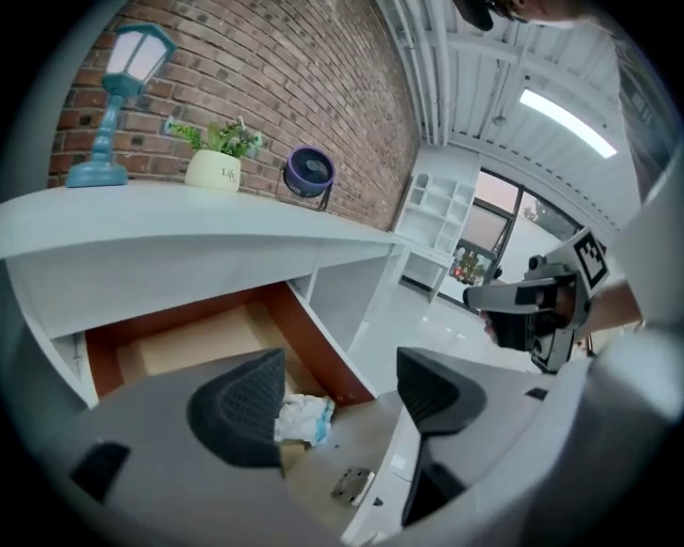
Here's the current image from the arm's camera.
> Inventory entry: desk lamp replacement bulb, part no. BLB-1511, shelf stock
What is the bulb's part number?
The bulb's part number is BLB-1511.
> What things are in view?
Lamp, potted plant, fan, desk, open drawer, crumpled item, shelves, grippers.
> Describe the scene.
A gripper's two dark-padded jaws are over an open drawer in a white desk, with a crumpled white and blue item near the jaws. A lamp, a potted plant and a fan stand on the desk against a brick wall. Behind, there is a bright room with white shelves, large windows and another gripper device on the right.
> I need the depth offset of the small purple fan at (308, 171) relative to the drawer at (321, 348), please. (in cm) Reply in plain English.
Taking the drawer at (321, 348) as the reference, the small purple fan at (308, 171) is farther away by 16.6 cm.
